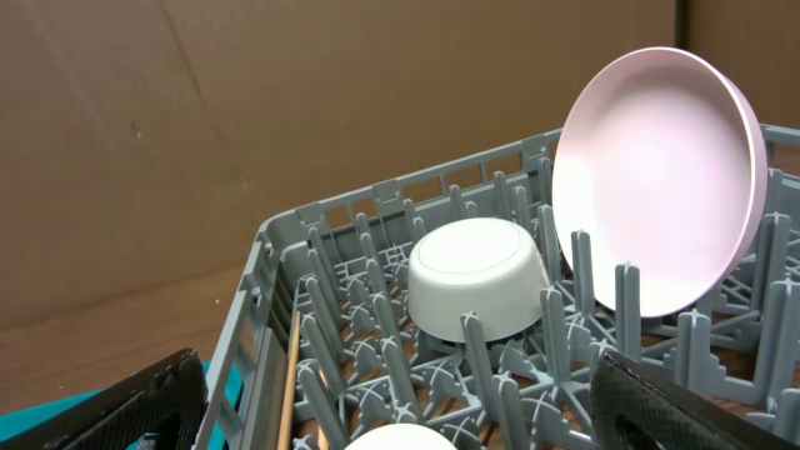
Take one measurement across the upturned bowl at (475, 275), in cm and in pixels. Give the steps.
Real size ≈ 10.3 cm
Edges: (408, 280), (548, 280)
Size in pixels = 548 - 408 = 140 px
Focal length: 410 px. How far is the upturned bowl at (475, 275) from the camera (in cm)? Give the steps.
Distance from the camera = focal length · real size / size in pixels = 410 · 10.3 / 140 = 30.2 cm
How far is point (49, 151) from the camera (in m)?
0.53
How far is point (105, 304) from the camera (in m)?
0.62
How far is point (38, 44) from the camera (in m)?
0.48
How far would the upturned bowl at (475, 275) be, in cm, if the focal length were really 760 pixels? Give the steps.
Distance from the camera = focal length · real size / size in pixels = 760 · 10.3 / 140 = 55.9 cm
